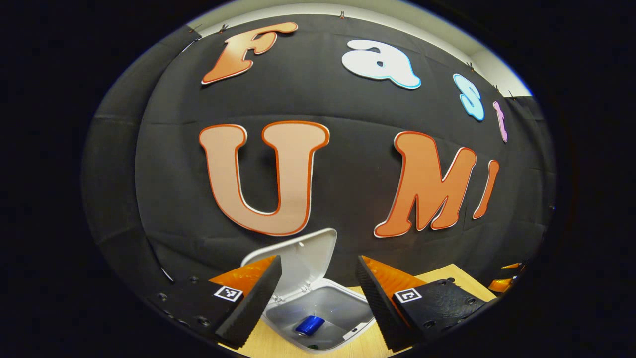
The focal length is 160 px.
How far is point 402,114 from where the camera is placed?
0.38 m

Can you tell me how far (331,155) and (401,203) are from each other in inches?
9.64

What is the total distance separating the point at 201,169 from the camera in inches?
14.30

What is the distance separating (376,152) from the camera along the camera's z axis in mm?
380

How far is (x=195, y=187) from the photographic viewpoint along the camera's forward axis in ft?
1.21

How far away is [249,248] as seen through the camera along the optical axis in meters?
0.42

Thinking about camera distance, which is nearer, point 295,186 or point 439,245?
point 295,186

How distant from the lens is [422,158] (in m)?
0.38

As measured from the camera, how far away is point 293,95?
1.101 feet

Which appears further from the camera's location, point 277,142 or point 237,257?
point 237,257

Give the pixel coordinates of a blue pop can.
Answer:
(309, 324)

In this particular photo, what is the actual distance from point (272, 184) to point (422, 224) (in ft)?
1.59

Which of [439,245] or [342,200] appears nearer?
[342,200]

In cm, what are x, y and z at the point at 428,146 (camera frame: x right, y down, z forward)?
(33.0, -11.8, 38.2)

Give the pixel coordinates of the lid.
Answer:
[308,261]

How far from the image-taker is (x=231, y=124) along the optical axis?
325 mm

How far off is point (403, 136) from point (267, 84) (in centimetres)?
38.9

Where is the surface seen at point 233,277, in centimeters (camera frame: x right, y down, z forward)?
(-6.3, 8.1, 8.5)

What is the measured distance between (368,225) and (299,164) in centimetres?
25.9

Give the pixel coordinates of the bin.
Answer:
(343, 306)
